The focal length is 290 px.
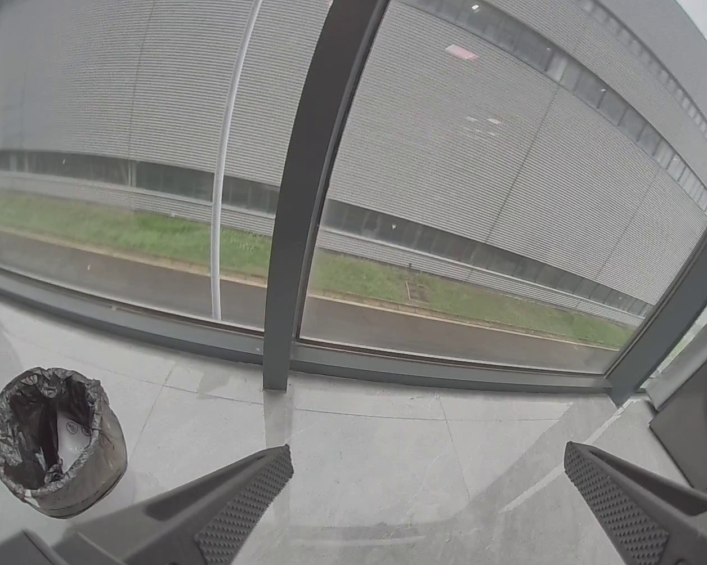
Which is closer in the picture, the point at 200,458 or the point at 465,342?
the point at 200,458

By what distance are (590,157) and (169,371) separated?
121.1 centimetres

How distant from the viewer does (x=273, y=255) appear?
1.868 ft

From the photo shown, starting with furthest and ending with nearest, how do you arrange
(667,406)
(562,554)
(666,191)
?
(667,406)
(666,191)
(562,554)

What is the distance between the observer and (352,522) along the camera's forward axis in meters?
0.50

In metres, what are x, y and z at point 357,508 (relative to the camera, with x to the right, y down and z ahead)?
(-0.014, 0.478, 0.526)

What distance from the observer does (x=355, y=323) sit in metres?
0.85

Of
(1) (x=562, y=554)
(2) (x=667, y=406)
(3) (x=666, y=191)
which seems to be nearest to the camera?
(1) (x=562, y=554)

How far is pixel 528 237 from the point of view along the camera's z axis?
2.192 ft

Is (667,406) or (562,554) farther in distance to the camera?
(667,406)

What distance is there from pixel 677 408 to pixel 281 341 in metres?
1.66

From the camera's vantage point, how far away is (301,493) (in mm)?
540

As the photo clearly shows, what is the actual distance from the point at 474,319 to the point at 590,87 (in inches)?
27.67

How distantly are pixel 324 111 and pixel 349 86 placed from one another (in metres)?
0.05

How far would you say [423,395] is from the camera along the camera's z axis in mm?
831

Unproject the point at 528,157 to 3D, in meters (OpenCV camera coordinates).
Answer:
(0.388, -0.299, 0.563)

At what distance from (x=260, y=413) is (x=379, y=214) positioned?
56.3cm

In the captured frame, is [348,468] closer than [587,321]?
Yes

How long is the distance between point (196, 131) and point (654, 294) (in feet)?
5.07

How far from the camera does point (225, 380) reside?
748mm

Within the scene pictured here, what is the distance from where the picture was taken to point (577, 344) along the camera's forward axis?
88.1 centimetres

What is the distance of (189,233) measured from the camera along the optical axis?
2.407 feet

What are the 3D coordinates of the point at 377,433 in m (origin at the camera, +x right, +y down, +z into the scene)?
(0.051, 0.388, 0.700)
